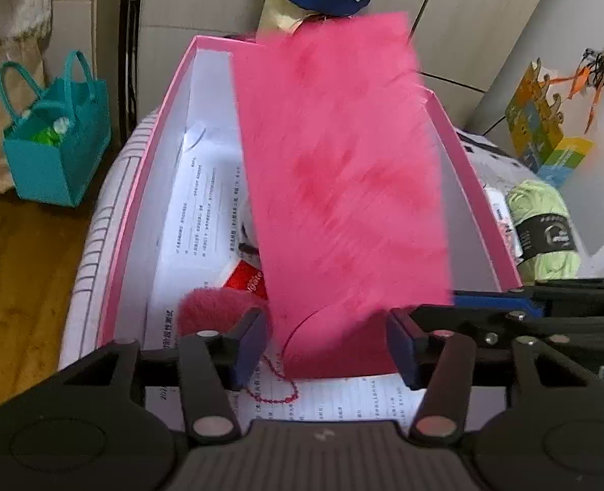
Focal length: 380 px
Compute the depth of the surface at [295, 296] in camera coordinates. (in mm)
166
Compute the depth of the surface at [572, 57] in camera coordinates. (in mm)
719
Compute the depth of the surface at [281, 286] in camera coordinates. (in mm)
166
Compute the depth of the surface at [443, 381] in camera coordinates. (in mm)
77
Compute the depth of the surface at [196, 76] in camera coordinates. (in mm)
275
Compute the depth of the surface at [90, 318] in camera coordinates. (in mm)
216
